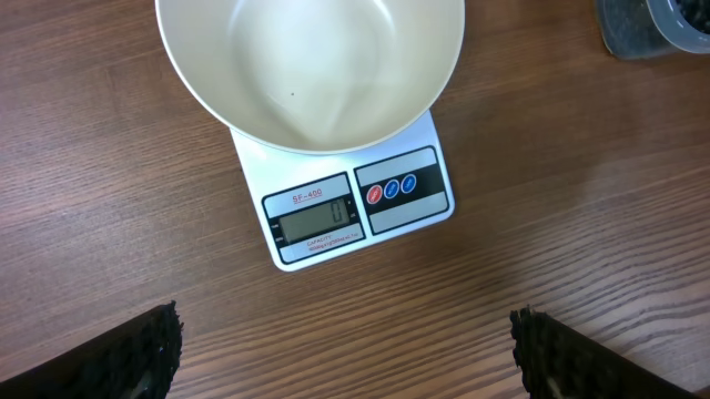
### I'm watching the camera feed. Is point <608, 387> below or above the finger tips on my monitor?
below

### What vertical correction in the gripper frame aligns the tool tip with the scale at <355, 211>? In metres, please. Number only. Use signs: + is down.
0.059

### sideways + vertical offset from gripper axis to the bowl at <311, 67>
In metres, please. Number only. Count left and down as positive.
0.032, -0.045

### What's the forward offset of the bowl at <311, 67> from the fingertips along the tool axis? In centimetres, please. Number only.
20.1

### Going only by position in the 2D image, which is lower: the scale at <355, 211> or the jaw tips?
the jaw tips

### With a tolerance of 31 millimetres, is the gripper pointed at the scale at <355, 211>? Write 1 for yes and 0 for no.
0

